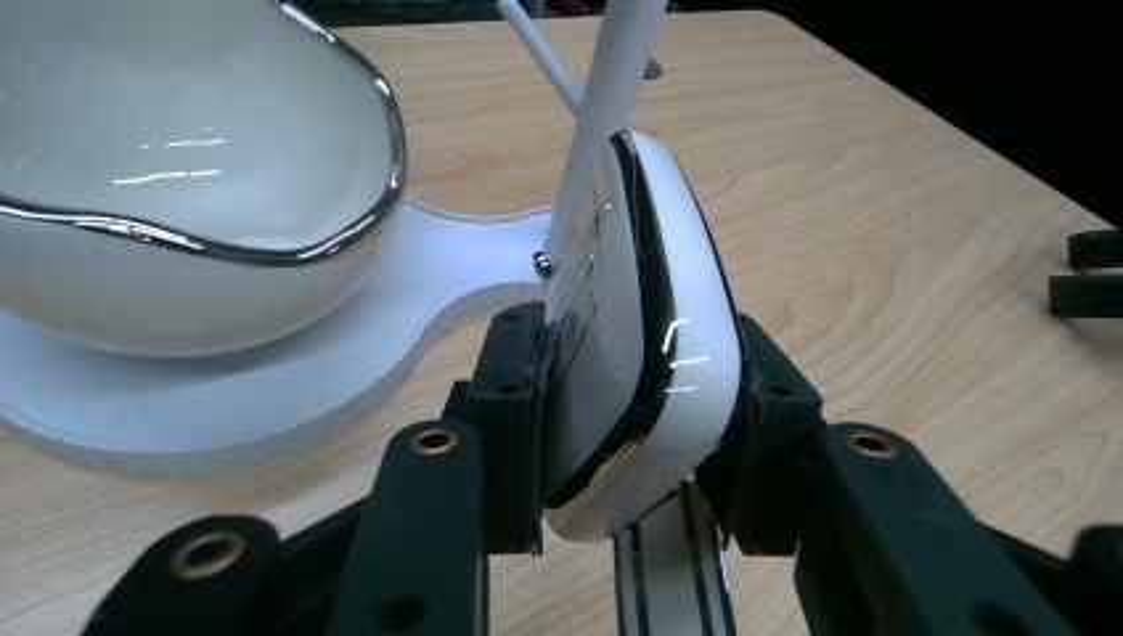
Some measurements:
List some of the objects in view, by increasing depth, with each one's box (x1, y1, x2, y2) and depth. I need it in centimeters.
- white rod: [543, 0, 665, 254]; 18.4 cm
- white bowl: [0, 0, 405, 358]; 21.8 cm
- white rod: [498, 0, 583, 114]; 21.9 cm
- white base plate: [0, 199, 551, 474]; 25.2 cm

